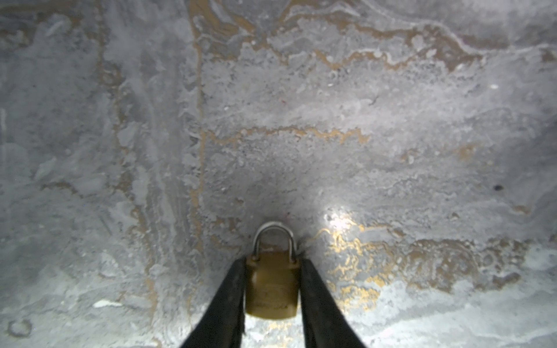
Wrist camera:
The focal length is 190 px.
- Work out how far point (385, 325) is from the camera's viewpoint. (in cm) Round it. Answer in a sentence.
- From where the picture was taken, point (385, 325) is about 10 centimetres away.
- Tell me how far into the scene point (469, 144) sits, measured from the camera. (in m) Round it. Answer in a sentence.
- The distance between the lens and point (469, 144) is 0.09 metres.
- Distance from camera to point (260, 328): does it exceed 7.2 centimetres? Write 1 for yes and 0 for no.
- 1
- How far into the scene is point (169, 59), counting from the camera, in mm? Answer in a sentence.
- Point (169, 59) is at a depth of 84 millimetres.
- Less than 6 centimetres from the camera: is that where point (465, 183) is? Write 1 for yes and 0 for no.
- 0
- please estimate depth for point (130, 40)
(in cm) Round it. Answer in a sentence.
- Point (130, 40) appears at a camera distance of 8 centimetres.
